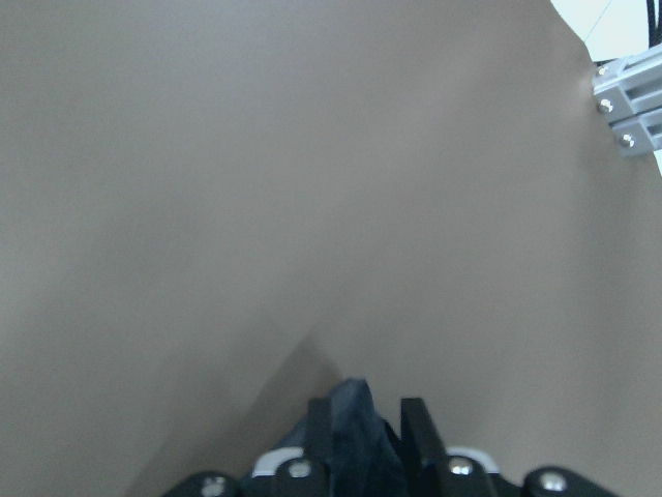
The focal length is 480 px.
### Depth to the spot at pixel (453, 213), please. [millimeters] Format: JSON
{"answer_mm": 276}

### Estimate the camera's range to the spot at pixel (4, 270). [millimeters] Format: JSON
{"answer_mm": 169}

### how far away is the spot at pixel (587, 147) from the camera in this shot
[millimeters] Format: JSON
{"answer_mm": 346}

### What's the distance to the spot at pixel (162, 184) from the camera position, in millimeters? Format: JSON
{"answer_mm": 199}

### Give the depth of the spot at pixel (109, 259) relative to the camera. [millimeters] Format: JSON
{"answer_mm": 186}

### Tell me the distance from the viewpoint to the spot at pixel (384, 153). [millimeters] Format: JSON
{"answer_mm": 257}

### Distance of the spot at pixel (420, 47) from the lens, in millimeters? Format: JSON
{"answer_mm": 278}

